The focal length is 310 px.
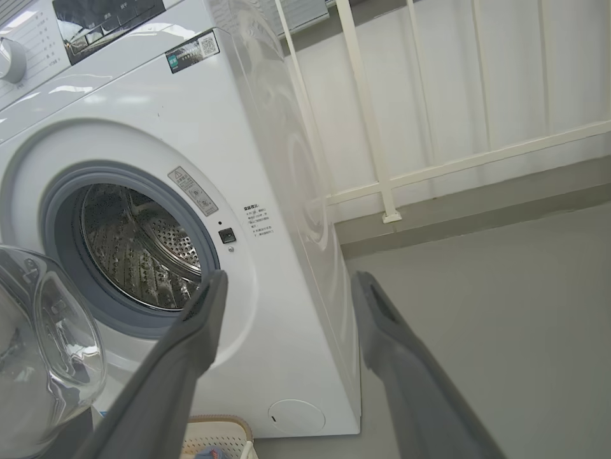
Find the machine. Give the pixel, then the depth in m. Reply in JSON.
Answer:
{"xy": [267, 160], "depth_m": 0.411}

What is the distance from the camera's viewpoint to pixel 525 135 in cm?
112.2

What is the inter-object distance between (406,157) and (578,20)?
0.631m

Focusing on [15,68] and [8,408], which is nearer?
[8,408]

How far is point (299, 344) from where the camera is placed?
0.507 metres

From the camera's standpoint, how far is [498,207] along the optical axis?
113.6 centimetres

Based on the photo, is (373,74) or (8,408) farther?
(373,74)

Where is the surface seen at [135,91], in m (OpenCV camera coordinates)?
(-0.215, -0.176, 0.381)

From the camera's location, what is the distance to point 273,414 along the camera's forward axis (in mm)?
590

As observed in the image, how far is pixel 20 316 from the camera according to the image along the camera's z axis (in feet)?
1.107

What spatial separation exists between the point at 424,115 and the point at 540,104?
0.359 meters

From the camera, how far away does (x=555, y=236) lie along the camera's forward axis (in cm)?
99.8

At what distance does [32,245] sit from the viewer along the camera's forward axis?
0.511 metres

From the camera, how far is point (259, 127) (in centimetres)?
41.4

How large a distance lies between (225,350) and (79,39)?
0.513 metres

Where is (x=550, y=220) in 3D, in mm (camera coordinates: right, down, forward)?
(799, -29, 1081)

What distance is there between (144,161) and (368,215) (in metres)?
1.024

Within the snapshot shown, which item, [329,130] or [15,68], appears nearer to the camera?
[15,68]

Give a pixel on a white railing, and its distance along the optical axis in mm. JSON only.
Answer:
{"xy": [445, 166], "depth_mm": 1146}
